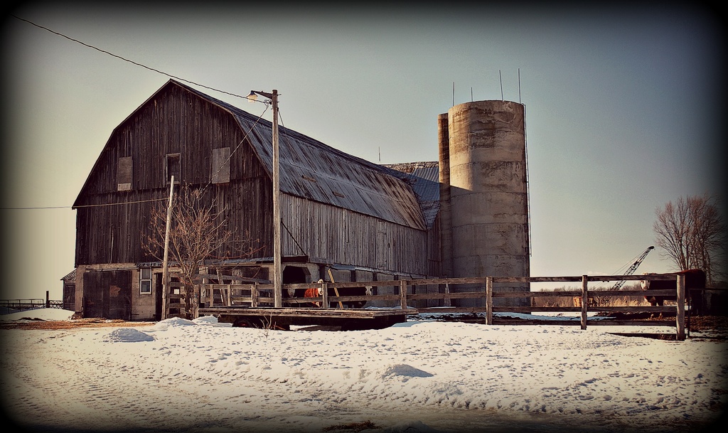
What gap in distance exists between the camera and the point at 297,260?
29.4m

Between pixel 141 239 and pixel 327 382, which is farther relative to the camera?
pixel 141 239

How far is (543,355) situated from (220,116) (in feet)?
73.5

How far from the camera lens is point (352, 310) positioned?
59.5 ft

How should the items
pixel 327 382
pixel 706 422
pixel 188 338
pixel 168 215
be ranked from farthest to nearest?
pixel 168 215 → pixel 188 338 → pixel 327 382 → pixel 706 422

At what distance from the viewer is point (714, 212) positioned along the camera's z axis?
158ft

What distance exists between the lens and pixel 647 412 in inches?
336

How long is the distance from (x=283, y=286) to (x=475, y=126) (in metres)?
22.2

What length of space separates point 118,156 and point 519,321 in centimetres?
2262

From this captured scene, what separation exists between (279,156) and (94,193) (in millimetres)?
9889

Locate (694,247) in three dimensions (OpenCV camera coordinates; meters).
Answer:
(25.33, 2.34, 51.34)

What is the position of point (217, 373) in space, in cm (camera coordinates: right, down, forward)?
(-248, 266, 1138)

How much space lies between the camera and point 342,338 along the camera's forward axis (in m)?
15.4

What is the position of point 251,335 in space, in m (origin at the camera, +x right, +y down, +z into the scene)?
(-2.70, 2.87, 16.09)

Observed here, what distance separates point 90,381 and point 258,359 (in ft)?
9.36

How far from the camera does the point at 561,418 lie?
8188 mm

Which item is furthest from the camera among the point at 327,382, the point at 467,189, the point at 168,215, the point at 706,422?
the point at 467,189

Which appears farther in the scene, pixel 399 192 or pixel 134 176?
pixel 399 192

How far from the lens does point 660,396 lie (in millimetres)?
9289

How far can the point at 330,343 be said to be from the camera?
14.6 metres

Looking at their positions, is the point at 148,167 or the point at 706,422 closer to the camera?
the point at 706,422

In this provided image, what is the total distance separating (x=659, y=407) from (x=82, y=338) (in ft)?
43.2

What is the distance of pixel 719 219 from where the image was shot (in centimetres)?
4766
